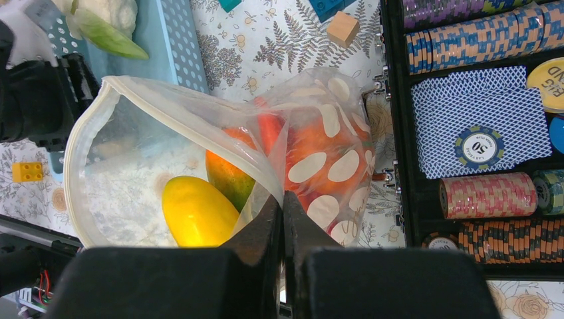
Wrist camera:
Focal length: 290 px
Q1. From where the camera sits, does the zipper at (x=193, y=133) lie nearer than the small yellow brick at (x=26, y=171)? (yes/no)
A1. Yes

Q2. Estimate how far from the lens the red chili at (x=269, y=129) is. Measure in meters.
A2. 0.177 meters

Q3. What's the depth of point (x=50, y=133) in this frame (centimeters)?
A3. 29.9 centimeters

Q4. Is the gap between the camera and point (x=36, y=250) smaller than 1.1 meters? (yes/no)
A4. Yes

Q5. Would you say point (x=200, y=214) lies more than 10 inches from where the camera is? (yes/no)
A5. No

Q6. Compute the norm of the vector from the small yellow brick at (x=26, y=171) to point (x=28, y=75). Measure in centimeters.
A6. 27.4 centimeters

